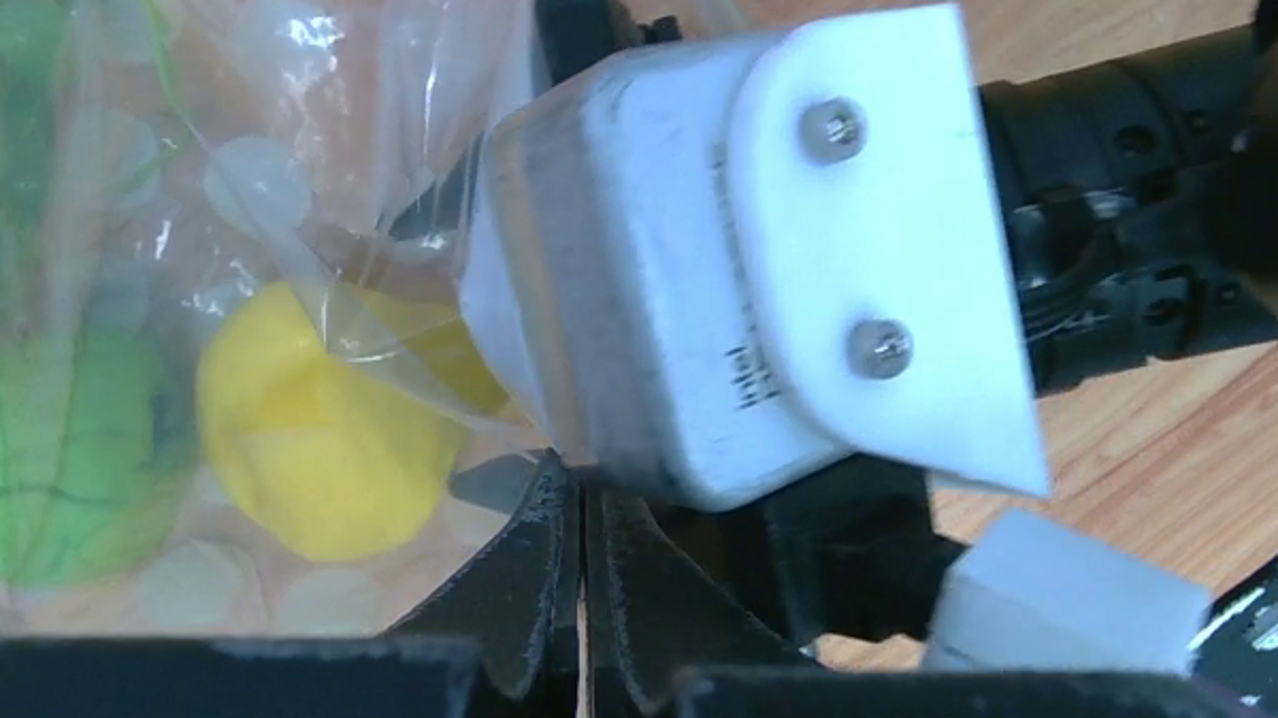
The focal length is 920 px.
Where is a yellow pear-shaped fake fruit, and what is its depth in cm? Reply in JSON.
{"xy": [329, 450], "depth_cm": 21.7}
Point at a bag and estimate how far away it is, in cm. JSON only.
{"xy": [160, 425], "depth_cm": 24.0}
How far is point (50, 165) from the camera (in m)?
0.242
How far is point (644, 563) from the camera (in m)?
0.095
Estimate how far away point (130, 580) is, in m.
0.261
